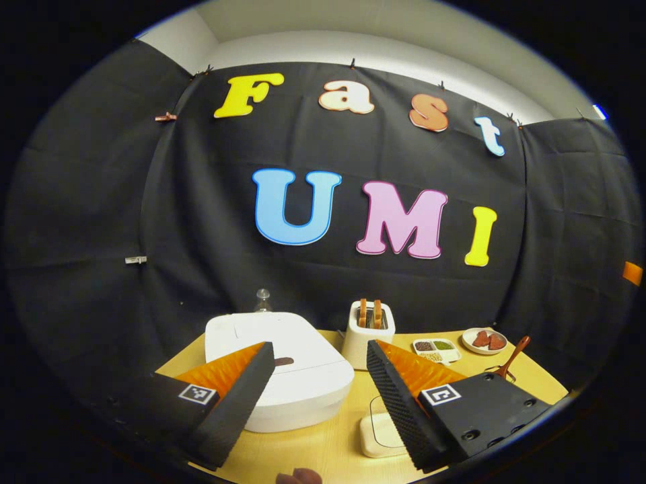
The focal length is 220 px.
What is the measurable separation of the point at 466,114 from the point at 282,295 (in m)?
1.30

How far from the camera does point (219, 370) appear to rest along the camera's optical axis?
0.09 metres

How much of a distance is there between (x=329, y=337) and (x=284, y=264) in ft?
1.16

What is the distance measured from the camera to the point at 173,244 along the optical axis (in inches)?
29.80

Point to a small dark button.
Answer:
[282,361]

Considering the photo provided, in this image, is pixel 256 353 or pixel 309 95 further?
pixel 309 95

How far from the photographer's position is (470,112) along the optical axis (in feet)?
2.31

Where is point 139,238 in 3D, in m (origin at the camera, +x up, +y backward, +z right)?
(0.020, -0.672, -0.780)

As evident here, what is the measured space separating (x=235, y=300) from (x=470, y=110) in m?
1.53

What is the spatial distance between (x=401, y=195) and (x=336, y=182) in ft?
0.83

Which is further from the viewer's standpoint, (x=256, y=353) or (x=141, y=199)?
(x=141, y=199)

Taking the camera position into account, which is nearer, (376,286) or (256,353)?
(256,353)

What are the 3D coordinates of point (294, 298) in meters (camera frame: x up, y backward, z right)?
(-0.244, -0.791, -0.109)

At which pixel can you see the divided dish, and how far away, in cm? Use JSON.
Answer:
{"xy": [436, 349], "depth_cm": 56.7}

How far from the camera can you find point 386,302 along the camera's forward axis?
2.611ft

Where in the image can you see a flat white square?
(381,433)

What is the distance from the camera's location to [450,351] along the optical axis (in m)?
0.54

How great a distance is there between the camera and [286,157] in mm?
754

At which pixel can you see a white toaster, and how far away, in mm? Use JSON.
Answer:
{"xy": [369, 333], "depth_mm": 480}

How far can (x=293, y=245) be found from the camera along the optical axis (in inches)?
30.60

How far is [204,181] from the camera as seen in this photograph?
746mm

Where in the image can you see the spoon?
[517, 350]
